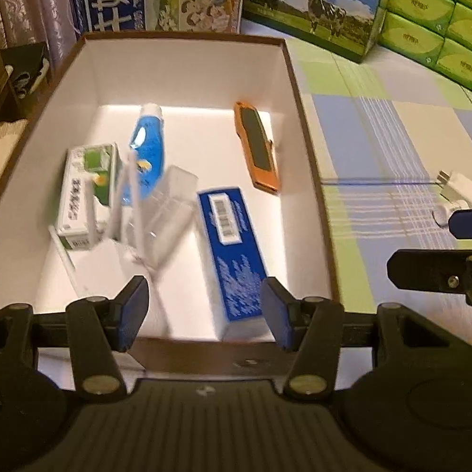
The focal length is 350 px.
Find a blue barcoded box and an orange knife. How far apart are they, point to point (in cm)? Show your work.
Blue barcoded box: pixel (233, 248), depth: about 27.2 cm
Orange knife: pixel (257, 148), depth: about 40.5 cm
Gap in the image plane: about 10.3 cm
Depth gap = 40.5 - 27.2 = 13.3 cm
Distance = sqrt(gap in the image plane^2 + depth gap^2) = sqrt(10.3^2 + 13.3^2) = 16.8 cm
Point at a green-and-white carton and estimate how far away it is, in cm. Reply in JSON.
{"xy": [86, 191], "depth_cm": 34.3}
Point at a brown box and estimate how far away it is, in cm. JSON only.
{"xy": [304, 144], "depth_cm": 28.0}
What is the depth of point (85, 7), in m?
0.41
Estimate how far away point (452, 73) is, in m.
0.56
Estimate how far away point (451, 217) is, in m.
0.18
